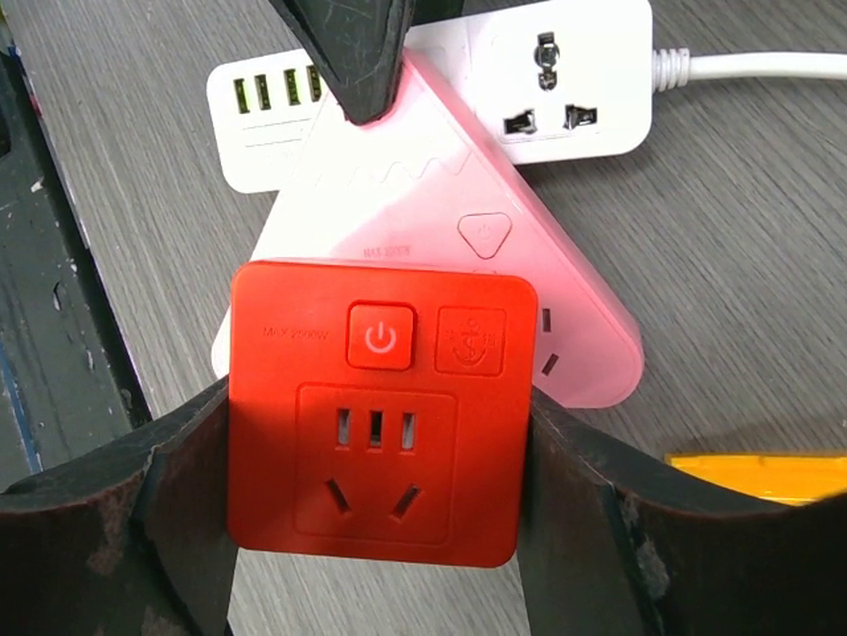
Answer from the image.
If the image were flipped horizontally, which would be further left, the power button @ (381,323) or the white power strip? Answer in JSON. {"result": "the white power strip"}
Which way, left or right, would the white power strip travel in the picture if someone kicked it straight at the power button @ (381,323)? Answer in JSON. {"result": "left"}
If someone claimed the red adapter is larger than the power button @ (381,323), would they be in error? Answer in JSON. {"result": "no"}
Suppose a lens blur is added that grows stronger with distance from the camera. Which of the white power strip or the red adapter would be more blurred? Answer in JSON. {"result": "the white power strip"}
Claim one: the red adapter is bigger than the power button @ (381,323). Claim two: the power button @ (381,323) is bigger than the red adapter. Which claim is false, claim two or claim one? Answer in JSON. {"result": "claim two"}
